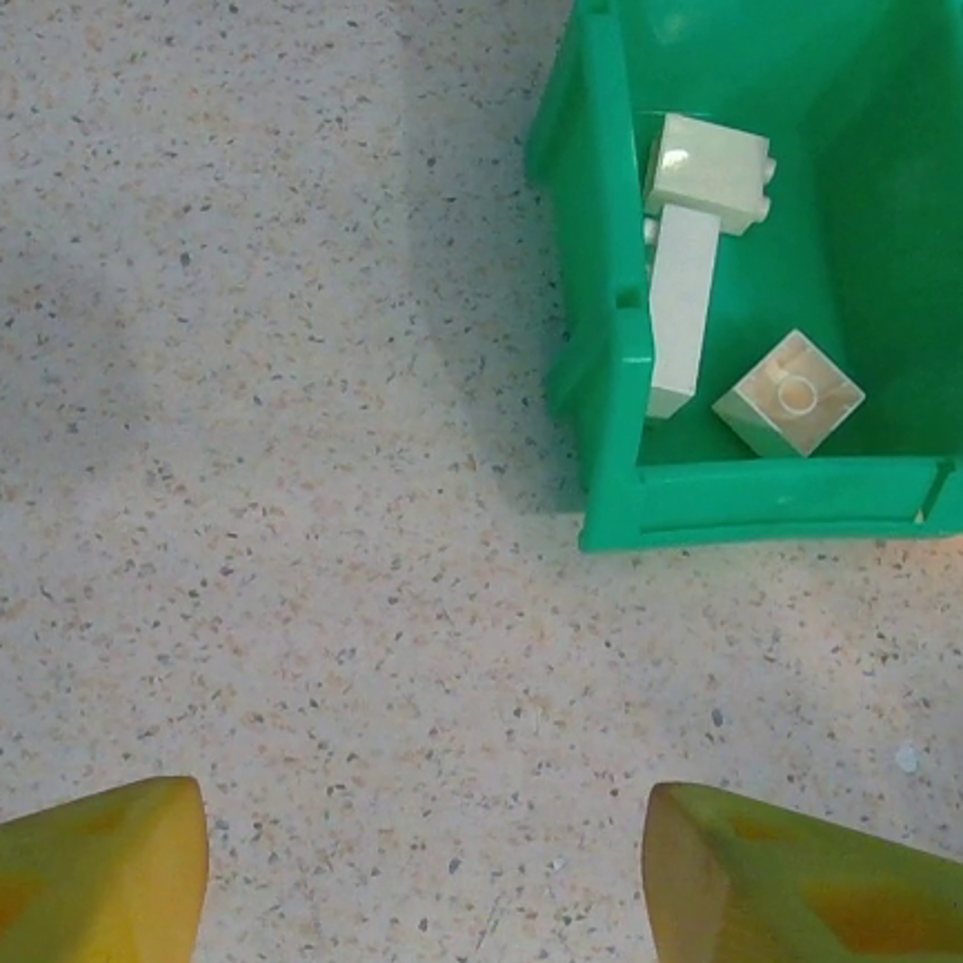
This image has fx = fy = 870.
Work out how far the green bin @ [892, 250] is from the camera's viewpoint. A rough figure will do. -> 280 mm.
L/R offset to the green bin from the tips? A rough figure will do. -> Right: 152 mm.
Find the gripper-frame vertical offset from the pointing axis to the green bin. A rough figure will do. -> Up: 21 mm.
